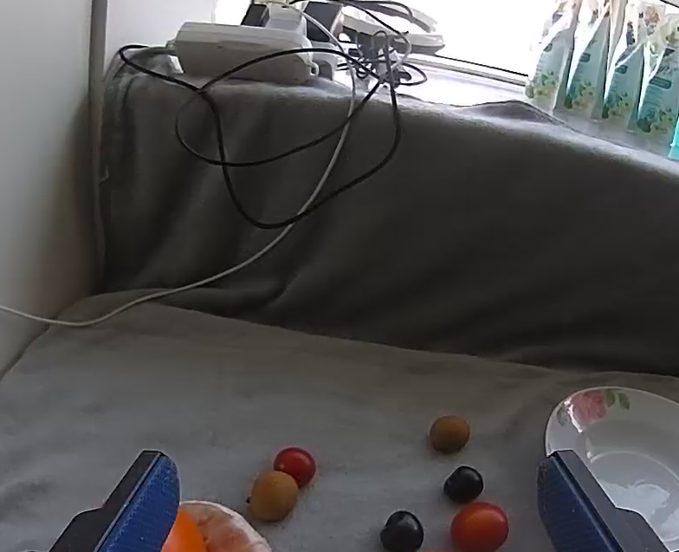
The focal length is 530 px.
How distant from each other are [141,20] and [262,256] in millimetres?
272

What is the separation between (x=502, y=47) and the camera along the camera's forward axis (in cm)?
108.7

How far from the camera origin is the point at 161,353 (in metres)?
0.398

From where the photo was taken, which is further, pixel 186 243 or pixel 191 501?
pixel 186 243

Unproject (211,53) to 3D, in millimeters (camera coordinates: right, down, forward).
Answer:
(-115, -200, 440)

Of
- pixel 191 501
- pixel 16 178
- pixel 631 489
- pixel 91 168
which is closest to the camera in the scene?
pixel 191 501

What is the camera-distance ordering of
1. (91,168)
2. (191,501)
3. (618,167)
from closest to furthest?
(191,501)
(618,167)
(91,168)

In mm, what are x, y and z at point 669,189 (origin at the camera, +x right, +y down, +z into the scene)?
(289, -81, 401)

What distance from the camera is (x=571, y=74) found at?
28.89 inches

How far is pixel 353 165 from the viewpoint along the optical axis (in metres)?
0.426

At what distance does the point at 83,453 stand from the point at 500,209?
0.366 metres

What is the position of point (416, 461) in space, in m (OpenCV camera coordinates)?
(0.050, 0.122, 0.335)

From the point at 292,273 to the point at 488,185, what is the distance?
188mm

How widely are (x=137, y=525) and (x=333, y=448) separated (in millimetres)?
260

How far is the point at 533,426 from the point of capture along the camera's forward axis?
1.225ft

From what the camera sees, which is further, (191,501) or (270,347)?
(270,347)

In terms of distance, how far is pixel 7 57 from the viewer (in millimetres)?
298

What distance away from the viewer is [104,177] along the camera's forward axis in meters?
0.432

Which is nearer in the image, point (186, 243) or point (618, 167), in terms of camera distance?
point (618, 167)

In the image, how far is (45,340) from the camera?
0.385 m

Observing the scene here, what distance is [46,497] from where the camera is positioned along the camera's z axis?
262mm

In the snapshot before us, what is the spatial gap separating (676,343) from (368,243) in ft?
1.074

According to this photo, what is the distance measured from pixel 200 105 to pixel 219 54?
61 millimetres
